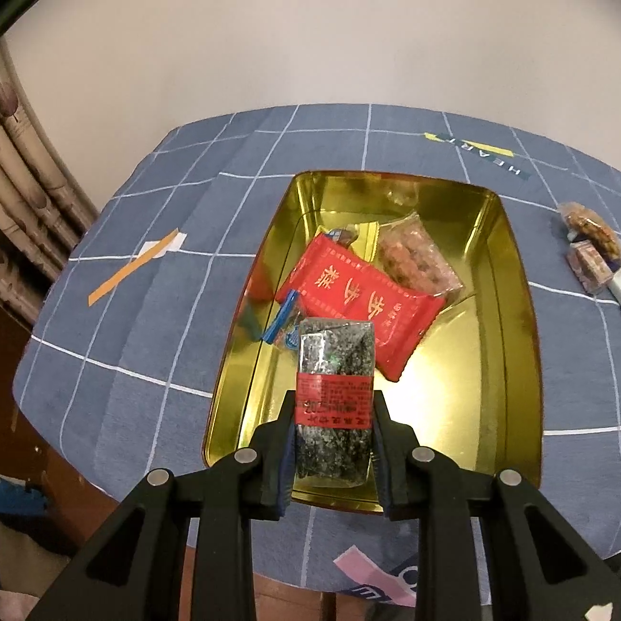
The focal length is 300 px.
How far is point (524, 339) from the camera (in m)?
0.156
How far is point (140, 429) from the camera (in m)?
0.180
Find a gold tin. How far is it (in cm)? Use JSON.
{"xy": [513, 335], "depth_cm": 17.2}
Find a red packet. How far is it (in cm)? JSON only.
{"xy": [360, 296], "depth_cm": 19.2}
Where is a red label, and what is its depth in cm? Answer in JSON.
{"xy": [334, 401], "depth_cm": 9.6}
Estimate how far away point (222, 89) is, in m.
0.380
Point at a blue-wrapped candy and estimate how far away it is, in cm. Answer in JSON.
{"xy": [282, 318], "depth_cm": 20.1}
